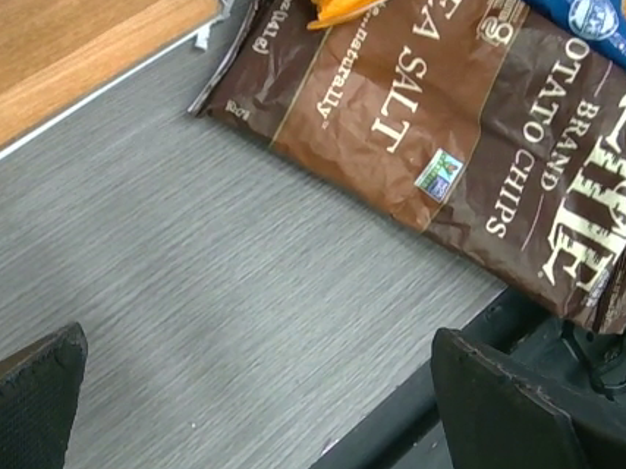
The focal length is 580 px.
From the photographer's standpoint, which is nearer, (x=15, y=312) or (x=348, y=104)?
(x=15, y=312)

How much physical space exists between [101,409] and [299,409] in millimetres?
102

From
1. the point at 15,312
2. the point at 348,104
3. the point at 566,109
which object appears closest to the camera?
the point at 15,312

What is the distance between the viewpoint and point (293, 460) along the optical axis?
0.979 feet

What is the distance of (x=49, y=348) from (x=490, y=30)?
1.006 ft

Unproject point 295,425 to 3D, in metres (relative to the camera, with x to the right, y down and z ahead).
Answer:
(-0.009, 0.102, 0.302)

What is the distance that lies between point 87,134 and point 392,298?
0.190 m

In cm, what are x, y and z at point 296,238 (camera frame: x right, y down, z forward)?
(-0.9, 0.2, 32.2)

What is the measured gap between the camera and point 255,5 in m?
0.312

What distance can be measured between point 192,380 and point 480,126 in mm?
210

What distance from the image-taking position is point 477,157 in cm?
32.8

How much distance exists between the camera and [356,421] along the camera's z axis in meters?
0.316

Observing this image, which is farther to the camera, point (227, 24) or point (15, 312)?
point (227, 24)

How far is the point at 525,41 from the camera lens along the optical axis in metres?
0.343

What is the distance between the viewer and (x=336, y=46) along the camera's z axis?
30.4 centimetres

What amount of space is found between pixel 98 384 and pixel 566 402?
0.760 feet

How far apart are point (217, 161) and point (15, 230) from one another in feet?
0.355

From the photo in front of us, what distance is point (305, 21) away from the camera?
0.994 ft

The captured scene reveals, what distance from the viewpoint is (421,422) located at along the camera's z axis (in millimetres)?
337

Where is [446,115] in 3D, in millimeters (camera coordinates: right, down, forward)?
(72, -65, 323)

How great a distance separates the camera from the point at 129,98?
0.301m

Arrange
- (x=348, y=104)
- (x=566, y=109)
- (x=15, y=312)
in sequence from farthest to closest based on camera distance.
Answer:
(x=566, y=109), (x=348, y=104), (x=15, y=312)

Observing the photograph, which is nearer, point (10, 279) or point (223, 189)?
point (10, 279)
